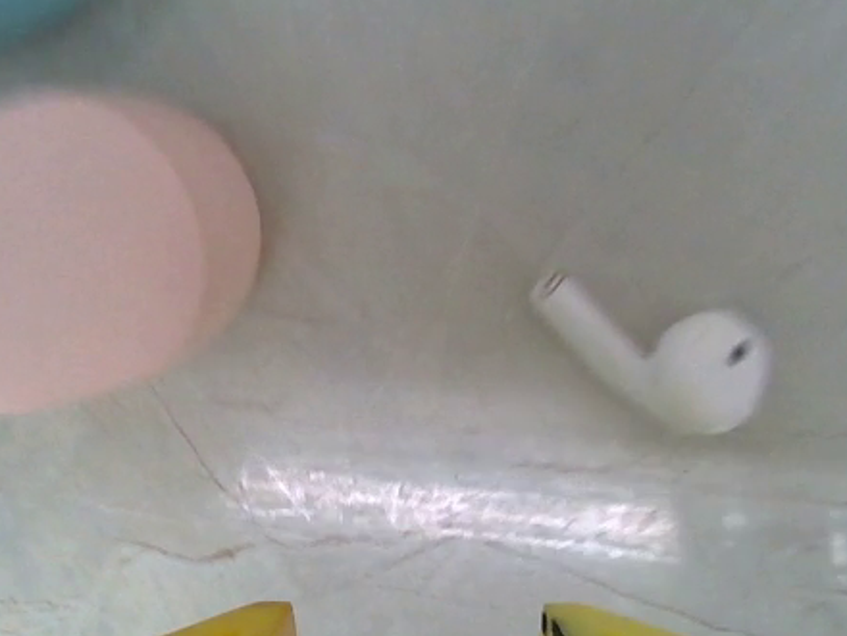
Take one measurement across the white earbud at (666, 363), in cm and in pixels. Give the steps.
Real span ≈ 2.9 cm
Edges: (564, 342), (767, 384)
Apparent span = √((767 - 564)² + (384 - 342)²) = 207 px
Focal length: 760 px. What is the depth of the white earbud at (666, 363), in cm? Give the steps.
Depth = focal length · real span / apparent span = 760 · 2.9 / 207 = 10.6 cm
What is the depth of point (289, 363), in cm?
12.5
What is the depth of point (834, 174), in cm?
9.6
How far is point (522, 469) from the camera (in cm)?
12.1
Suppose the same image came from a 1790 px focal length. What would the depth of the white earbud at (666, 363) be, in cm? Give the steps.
Depth = focal length · real span / apparent span = 1790 · 2.9 / 207 = 25.1 cm
